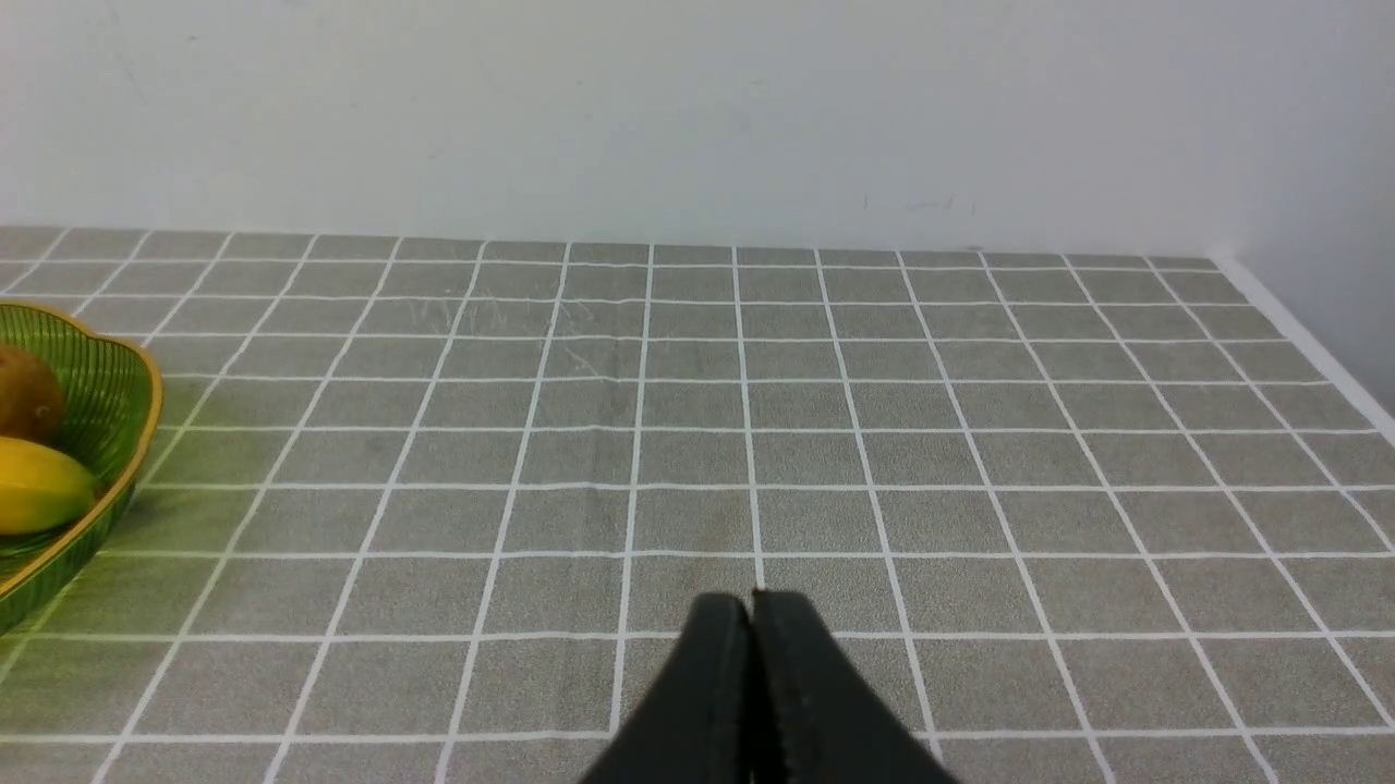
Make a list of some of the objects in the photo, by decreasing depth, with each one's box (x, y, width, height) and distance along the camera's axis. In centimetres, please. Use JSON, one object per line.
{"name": "green bowl", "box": [0, 302, 162, 332], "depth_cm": 39.5}
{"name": "brown fruit", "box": [0, 344, 64, 99], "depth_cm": 37.8}
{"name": "yellow fruit", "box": [0, 437, 98, 99], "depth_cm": 34.3}

